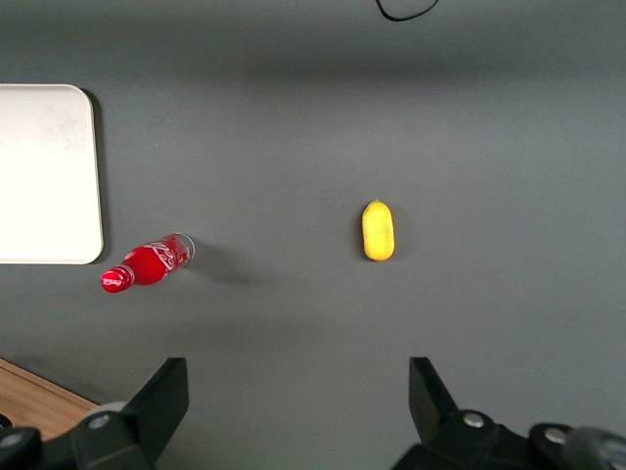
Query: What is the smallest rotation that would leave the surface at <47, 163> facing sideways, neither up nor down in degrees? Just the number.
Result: 90
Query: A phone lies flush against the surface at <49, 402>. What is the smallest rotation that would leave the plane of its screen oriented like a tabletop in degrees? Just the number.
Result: 77
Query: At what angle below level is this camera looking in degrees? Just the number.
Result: 82
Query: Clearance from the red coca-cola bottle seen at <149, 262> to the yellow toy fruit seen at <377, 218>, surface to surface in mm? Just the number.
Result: 254
